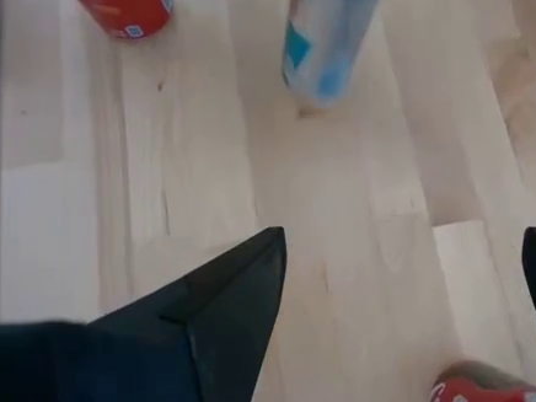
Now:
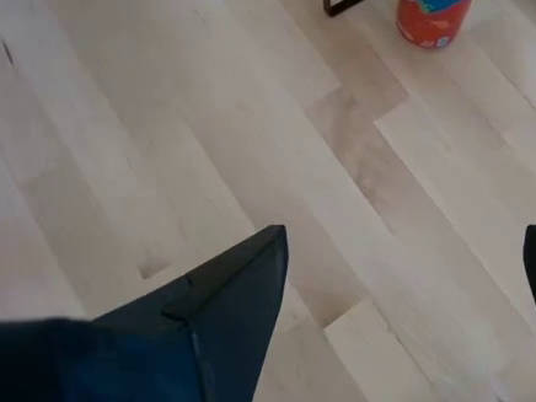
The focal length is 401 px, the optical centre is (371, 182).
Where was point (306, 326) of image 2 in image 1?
[420, 218]
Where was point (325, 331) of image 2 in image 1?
[433, 229]
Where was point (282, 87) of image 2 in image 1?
[468, 16]
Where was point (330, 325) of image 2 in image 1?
[440, 226]
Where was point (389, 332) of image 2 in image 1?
[488, 257]
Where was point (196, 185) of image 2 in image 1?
[368, 62]
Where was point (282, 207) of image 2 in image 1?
[434, 112]
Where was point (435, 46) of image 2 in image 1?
out of view
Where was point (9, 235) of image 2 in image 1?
[204, 34]
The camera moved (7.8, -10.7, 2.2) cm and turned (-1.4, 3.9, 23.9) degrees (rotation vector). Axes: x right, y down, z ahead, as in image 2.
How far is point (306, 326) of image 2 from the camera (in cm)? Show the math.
Same point in image 1: (420, 218)
Lens distortion: small
With the camera's turn undone = (420, 218) rotated by (1.4, -3.9, -23.9) degrees = (401, 191)
Disparity in y = 191 - 326 = -135 px
Pixels from centre = 191 - 182 = 9 px
Depth = (focal length * move down - pixels from centre * move ahead) / disparity = (401 * (-10.7) - 9 * 2.2) / (-135) = (-4290.7 - 19.8) / (-135) = -4310.5 / (-135) = 31.9 cm
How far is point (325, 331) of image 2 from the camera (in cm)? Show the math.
Same point in image 1: (433, 229)
Lens distortion: small
With the camera's turn undone = (433, 229) rotated by (1.4, -3.9, -23.9) degrees = (418, 196)
Disparity in y = 196 - 331 = -135 px
Pixels from centre = 196 - 182 = 14 px
Depth = (focal length * move down - pixels from centre * move ahead) / disparity = (401 * (-10.7) - 14 * 2.2) / (-135) = (-4290.7 - 30.8) / (-135) = -4321.5 / (-135) = 32.0 cm
